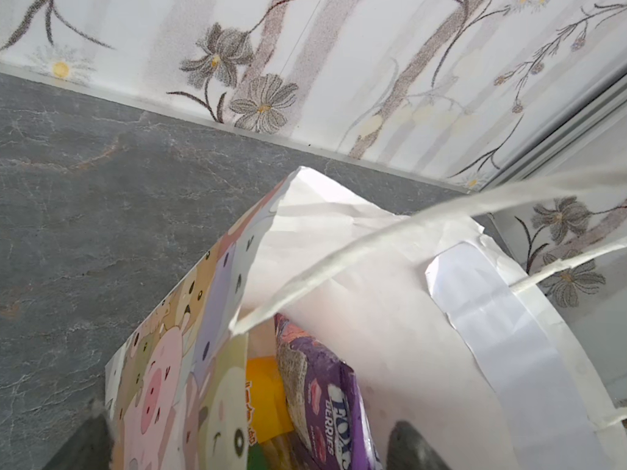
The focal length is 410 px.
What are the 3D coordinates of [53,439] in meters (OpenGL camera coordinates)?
(-0.191, -0.140, -0.283)

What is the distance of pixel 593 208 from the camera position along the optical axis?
33.47 inches

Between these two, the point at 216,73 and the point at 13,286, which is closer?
the point at 13,286

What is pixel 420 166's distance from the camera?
0.860m

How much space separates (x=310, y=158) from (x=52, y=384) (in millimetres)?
472

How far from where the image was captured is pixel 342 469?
7.94 inches

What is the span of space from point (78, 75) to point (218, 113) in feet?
0.659

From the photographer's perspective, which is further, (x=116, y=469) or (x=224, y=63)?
(x=224, y=63)

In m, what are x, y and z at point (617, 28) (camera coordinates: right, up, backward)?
(0.484, 0.317, -0.729)

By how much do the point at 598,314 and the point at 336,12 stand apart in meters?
0.686

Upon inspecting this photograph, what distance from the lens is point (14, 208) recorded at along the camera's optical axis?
343mm

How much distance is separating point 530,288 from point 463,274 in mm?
34

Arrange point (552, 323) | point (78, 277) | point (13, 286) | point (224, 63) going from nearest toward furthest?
point (552, 323)
point (13, 286)
point (78, 277)
point (224, 63)

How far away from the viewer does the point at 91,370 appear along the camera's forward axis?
0.319 m

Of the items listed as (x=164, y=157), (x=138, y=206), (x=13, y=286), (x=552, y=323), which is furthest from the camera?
(x=164, y=157)

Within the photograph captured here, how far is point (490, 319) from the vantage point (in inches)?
10.08

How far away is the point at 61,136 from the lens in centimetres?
40.9

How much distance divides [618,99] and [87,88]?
0.893m

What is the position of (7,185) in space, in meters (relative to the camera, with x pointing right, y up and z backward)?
(-0.295, 0.044, -0.349)

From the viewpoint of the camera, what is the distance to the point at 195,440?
11.0 centimetres

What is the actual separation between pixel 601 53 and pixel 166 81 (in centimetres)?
73.0

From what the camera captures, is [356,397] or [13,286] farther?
[13,286]

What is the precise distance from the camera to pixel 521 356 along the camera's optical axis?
25.0 cm
